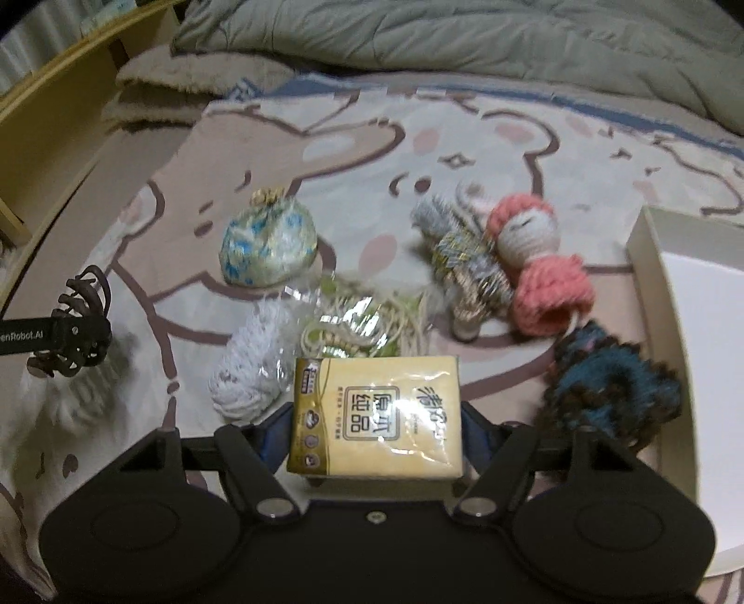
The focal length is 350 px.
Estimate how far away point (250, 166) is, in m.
0.393
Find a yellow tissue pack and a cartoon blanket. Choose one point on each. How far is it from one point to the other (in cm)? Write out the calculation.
Yellow tissue pack: pixel (368, 418), depth ≈ 12.2 cm
Cartoon blanket: pixel (357, 156), depth ≈ 35.4 cm
Difference in the image plane ≈ 22.1 cm
Depth difference = 35.4 - 12.2 = 23.2 cm
Distance = √(difference in the image plane² + depth difference²) = √(22.1² + 23.2²) = 32.0 cm
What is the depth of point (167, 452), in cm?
6.9
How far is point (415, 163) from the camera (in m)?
0.331
